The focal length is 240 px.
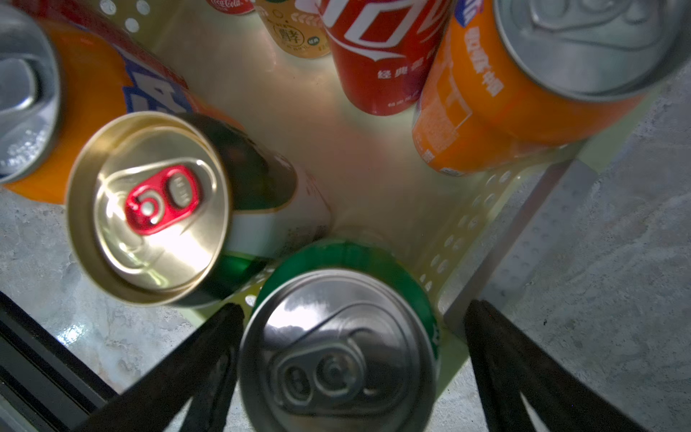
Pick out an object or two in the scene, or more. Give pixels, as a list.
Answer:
- bright green can (337, 367)

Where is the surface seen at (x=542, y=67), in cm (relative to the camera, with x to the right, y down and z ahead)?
(5.8, -4.1, 7.3)

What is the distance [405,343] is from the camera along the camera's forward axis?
2.87 inches

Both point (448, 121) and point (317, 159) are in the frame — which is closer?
point (448, 121)

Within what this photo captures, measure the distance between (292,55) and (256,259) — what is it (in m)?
0.176

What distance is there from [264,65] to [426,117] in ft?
0.467

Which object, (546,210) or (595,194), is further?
(595,194)

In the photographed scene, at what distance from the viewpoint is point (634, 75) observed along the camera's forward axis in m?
0.071

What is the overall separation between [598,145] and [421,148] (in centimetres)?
8.7

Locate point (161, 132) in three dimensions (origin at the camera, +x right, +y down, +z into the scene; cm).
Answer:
(-6.0, -2.4, 7.7)

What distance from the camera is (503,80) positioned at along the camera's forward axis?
8.1 centimetres

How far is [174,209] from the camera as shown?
0.074m

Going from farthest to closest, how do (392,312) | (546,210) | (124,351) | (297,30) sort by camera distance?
(124,351), (297,30), (546,210), (392,312)

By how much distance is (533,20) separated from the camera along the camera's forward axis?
73 mm

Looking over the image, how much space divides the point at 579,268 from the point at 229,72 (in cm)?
29.9

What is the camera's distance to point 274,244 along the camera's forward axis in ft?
0.302

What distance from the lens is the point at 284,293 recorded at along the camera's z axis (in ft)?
0.245

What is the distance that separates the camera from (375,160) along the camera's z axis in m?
0.185
